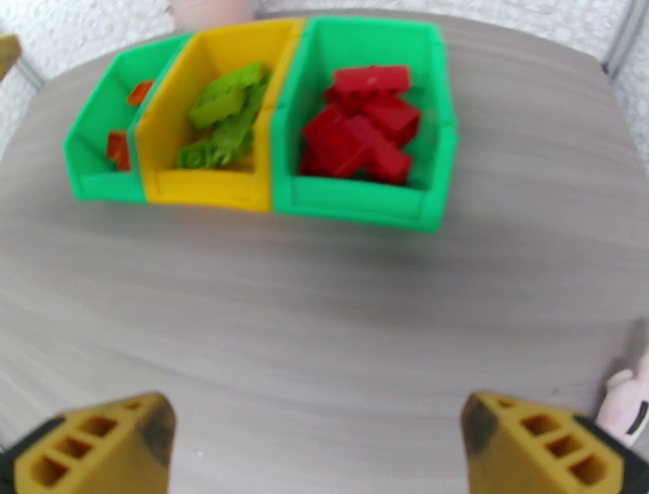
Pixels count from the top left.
left/right shift for the yellow bin located at <217, 52> ... left by 110 millimetres
fingertip plane to the yellow bin located at <217, 52> ... 298 millimetres
the yellow bin located at <217, 52> vertical displacement from gripper boresight, wrist camera ... up by 131 millimetres
